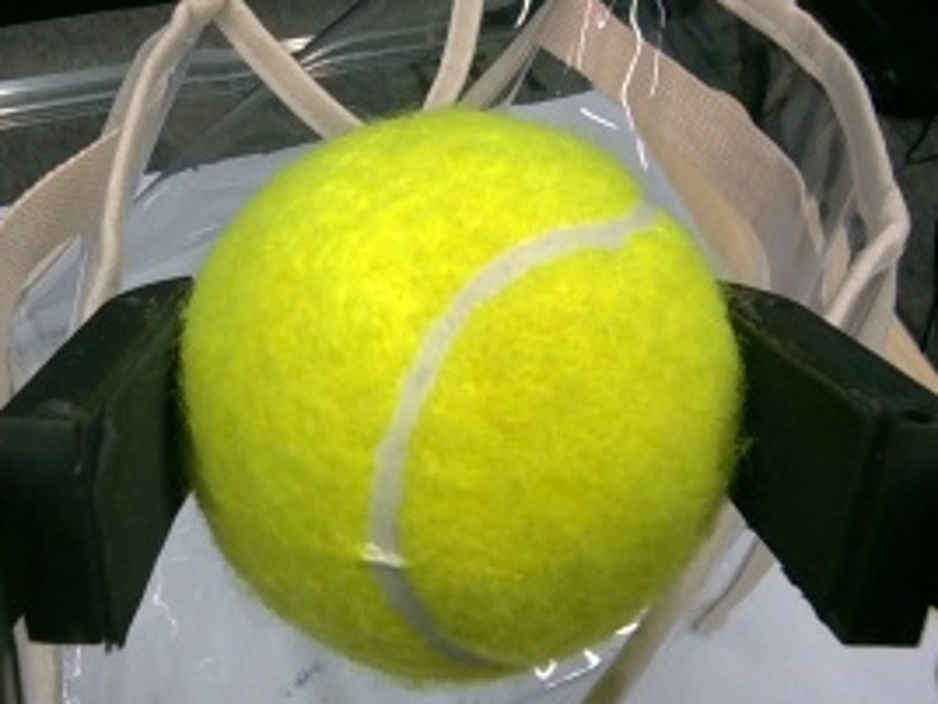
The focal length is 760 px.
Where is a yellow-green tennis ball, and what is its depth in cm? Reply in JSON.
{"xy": [460, 366], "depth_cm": 6.9}
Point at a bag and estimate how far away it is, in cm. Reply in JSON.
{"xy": [568, 19], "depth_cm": 29.9}
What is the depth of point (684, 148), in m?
0.284
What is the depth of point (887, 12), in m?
1.332
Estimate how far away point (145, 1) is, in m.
1.297
